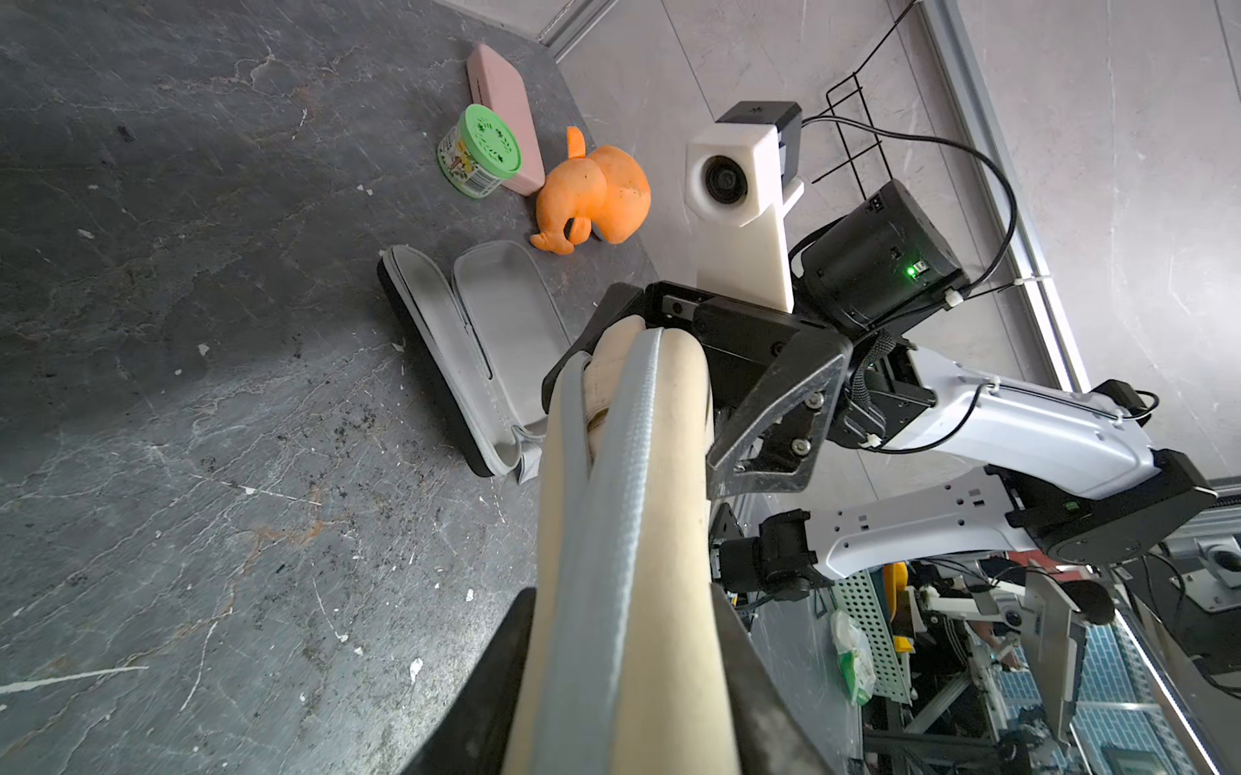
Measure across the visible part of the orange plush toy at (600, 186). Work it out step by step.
Physical size ≈ 15.9 cm
Edges: (571, 252), (618, 147)
Apparent size = sqrt((618 - 571)^2 + (252 - 147)^2) = 115 px
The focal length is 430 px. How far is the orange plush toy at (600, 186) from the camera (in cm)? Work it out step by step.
Distance from the camera = focal length * physical size / apparent size = 430 * 15.9 / 115 = 59.5 cm
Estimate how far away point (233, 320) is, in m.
0.256
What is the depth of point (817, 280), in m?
0.246
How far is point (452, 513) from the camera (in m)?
0.327
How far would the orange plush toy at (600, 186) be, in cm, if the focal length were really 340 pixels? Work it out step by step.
Distance from the camera = focal length * physical size / apparent size = 340 * 15.9 / 115 = 47.0 cm
